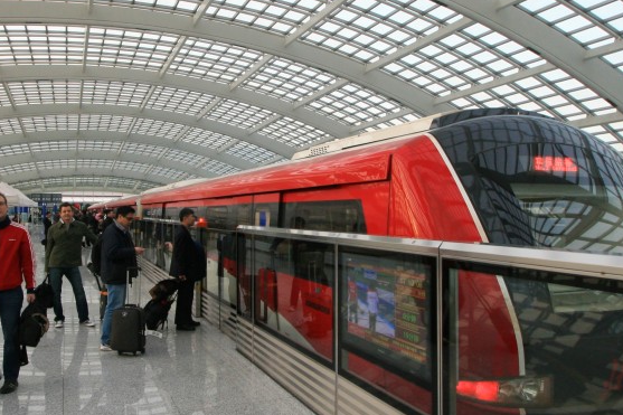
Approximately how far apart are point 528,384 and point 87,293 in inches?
425

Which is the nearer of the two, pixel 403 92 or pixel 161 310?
pixel 161 310

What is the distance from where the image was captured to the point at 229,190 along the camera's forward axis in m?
10.4

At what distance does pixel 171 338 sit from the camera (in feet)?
25.7

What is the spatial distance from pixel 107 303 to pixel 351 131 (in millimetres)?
40272

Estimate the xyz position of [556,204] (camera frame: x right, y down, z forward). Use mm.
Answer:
(2136, -34, 5503)

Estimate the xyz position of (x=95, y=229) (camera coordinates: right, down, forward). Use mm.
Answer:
(-8017, 820, 22271)

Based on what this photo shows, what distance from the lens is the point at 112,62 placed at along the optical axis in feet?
130

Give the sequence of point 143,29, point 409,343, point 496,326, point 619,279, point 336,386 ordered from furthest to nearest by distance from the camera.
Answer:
point 143,29
point 336,386
point 409,343
point 496,326
point 619,279

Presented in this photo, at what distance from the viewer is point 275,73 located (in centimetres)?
3948

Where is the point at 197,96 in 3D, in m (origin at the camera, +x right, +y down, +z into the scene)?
(-9.07, -8.76, 47.73)

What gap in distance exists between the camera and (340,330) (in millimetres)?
4448

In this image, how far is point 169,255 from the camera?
38.9 ft

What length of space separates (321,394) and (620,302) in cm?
270

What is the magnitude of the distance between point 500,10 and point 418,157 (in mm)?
22951

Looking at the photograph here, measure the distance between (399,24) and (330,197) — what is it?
82.8 ft

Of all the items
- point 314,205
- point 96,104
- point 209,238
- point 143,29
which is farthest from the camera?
point 96,104

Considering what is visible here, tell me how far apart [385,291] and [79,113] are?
165ft

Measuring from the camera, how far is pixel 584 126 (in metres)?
34.6

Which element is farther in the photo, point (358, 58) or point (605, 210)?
point (358, 58)

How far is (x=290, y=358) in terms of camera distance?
17.6 ft

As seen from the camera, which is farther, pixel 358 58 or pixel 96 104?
pixel 96 104

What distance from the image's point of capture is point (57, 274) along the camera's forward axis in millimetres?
8784
